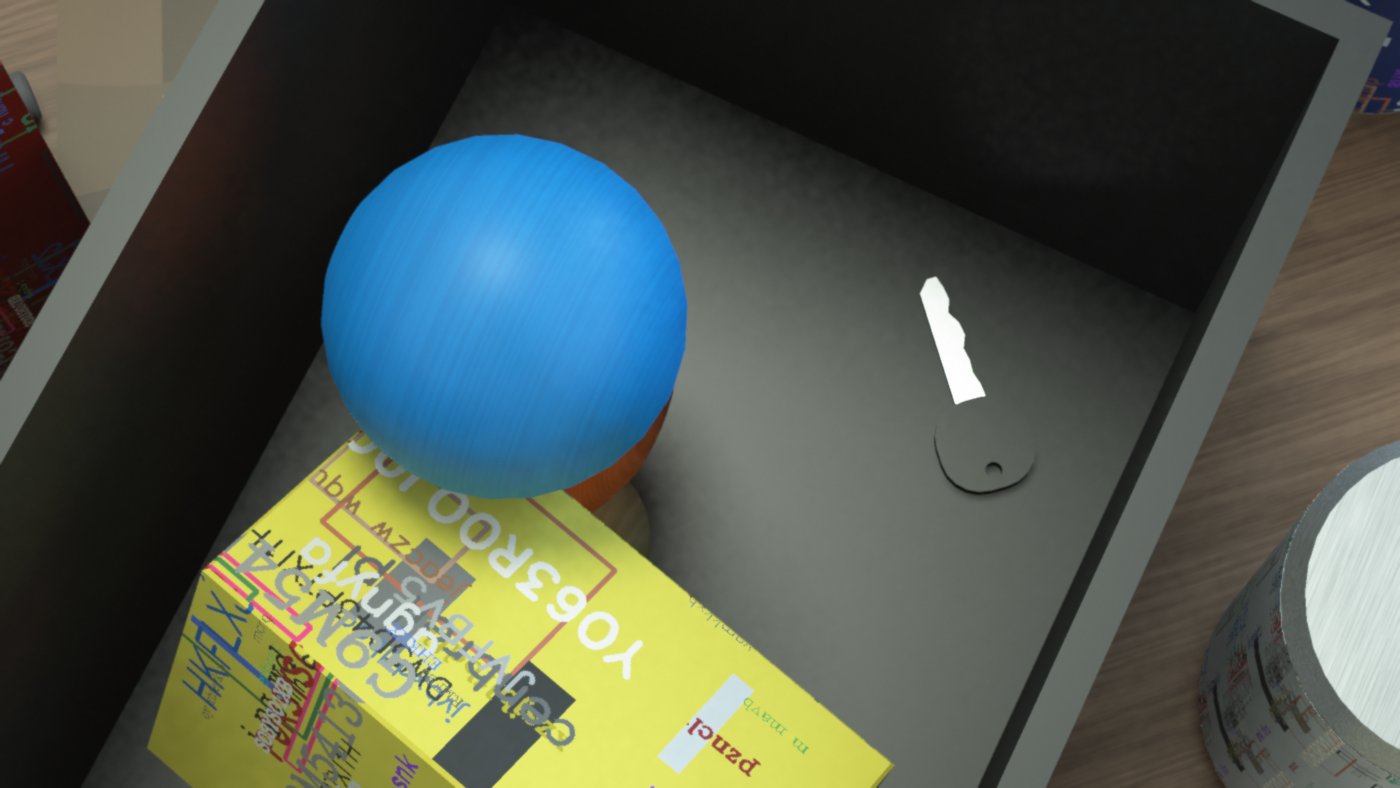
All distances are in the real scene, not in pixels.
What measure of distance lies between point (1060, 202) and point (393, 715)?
0.228 meters

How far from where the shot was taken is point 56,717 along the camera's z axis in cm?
65.1

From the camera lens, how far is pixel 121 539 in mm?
638

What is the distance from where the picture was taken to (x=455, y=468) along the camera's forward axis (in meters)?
0.554

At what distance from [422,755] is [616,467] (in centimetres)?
10.0

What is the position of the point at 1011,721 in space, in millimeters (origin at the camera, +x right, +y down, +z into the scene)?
(68, 71, 662)

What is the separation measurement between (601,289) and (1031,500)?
20.2 cm

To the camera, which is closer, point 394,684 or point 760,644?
point 394,684

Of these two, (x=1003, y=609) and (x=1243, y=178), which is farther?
(x=1003, y=609)

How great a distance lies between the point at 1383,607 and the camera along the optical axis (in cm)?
60.1

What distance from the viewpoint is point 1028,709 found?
563mm

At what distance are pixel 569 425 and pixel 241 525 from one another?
188 mm

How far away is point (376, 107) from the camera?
0.679 metres

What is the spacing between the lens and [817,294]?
0.731 m

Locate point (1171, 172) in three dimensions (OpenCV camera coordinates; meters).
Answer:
(0.102, -0.048, 0.661)

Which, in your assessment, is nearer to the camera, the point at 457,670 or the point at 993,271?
the point at 457,670

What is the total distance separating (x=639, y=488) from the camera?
717 mm
